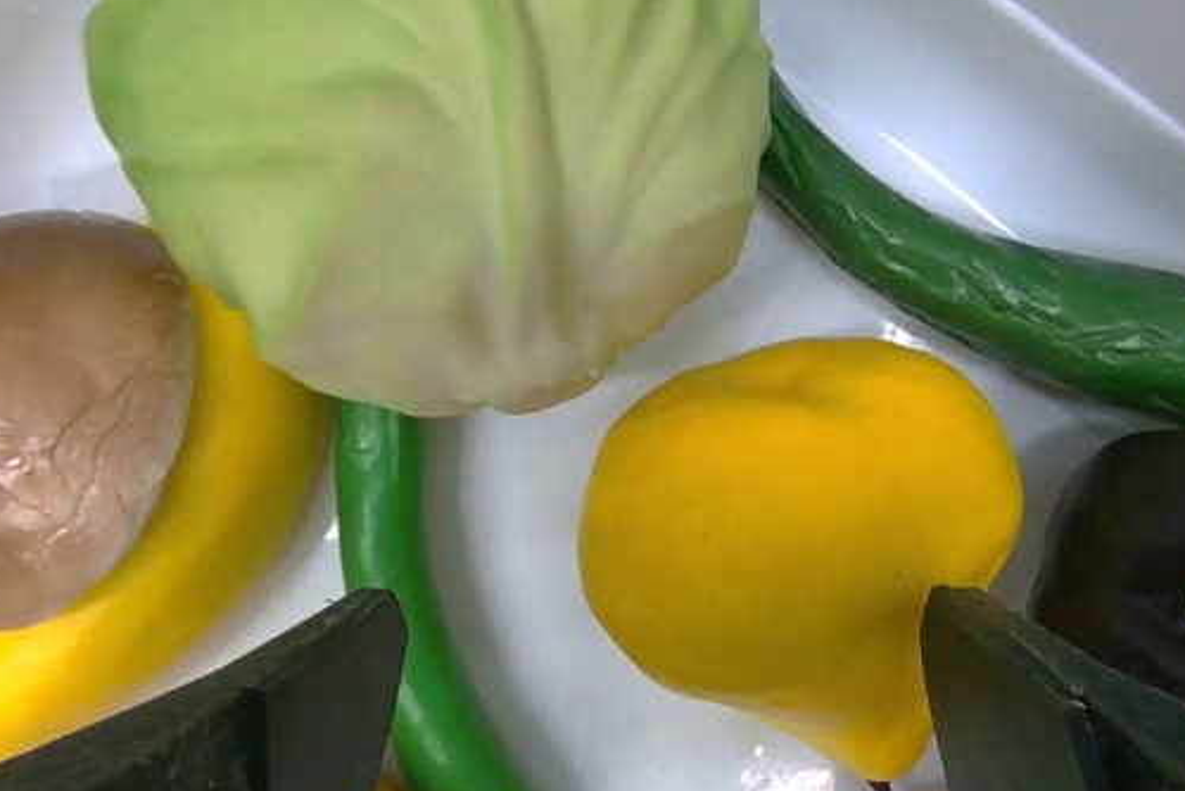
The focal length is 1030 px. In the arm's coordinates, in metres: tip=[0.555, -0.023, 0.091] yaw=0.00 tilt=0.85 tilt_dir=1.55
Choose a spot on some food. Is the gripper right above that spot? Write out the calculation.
Food: pixel (435, 143)
Spot straight below the gripper: (663, 602)
Offset right in the picture: about -0.027 m
Offset up in the picture: about 0.061 m
Picture right, in the arm's axes = (cos(yaw), sin(yaw)) = (cos(0.00), sin(0.00)) = (1.000, 0.000)
Picture up, in the arm's axes = (-sin(yaw), cos(yaw)) = (0.000, 1.000)
Move = offset right * picture right + offset up * picture up = -0.027 * (1.000, 0.000) + 0.061 * (0.000, 1.000) = (-0.027, 0.061) m
New position = tip + move = (0.555, -0.023) + (-0.027, 0.061) = (0.528, 0.038) m
Distance to move = sqrt((-0.027)^2 + 0.061^2) = 0.067 m
Lined up (within 0.02 m)? 0.067 >= 0.02, so no
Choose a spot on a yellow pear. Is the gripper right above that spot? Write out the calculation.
Yellow pear: pixel (791, 502)
Spot straight below the gripper: (663, 602)
Offset right in the picture: about 0.019 m
Offset up in the picture: about 0.015 m
Picture right, in the arm's axes = (cos(yaw), sin(yaw)) = (cos(0.00), sin(0.00)) = (1.000, 0.000)
Picture up, in the arm's axes = (-sin(yaw), cos(yaw)) = (0.000, 1.000)
Move = offset right * picture right + offset up * picture up = 0.019 * (1.000, 0.000) + 0.015 * (0.000, 1.000) = (0.019, 0.015) m
New position = tip + move = (0.555, -0.023) + (0.019, 0.015) = (0.574, -0.008) m
Distance to move = sqrt(0.019^2 + 0.015^2) = 0.024 m
Lined up (within 0.02 m)? 0.024 >= 0.02, so no
